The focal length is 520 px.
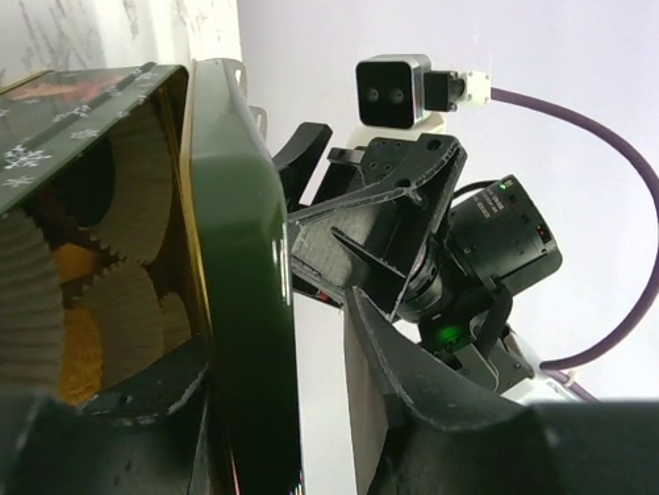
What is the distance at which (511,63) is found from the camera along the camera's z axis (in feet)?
2.25

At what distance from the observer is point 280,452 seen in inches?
3.43

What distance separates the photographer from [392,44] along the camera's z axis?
67.6 cm

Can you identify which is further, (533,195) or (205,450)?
(533,195)

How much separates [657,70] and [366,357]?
772 mm

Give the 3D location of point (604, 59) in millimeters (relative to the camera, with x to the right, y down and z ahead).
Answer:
(360, -246, 683)

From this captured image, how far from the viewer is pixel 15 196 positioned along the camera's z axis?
0.10 m

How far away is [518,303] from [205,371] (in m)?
0.79

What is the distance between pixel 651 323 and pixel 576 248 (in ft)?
0.59

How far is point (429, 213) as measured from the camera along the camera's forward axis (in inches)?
10.18

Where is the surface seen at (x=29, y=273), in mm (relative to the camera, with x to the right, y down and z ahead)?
(-93, 8, 154)

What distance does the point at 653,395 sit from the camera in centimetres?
3.5

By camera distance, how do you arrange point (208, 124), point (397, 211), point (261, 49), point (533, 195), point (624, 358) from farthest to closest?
point (624, 358)
point (533, 195)
point (261, 49)
point (397, 211)
point (208, 124)

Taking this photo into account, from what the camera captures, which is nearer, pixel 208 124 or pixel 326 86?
pixel 208 124

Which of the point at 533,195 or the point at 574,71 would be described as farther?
the point at 533,195

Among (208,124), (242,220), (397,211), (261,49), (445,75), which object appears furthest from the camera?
(261,49)

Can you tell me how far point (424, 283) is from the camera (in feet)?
1.08

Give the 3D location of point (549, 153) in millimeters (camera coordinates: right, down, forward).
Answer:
(305, -131, 727)

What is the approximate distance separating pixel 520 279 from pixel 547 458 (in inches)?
13.42

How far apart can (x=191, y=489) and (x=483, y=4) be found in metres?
0.72

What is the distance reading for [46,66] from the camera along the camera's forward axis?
19.5 cm

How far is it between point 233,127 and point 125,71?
0.14m

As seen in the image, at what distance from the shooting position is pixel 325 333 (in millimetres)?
825
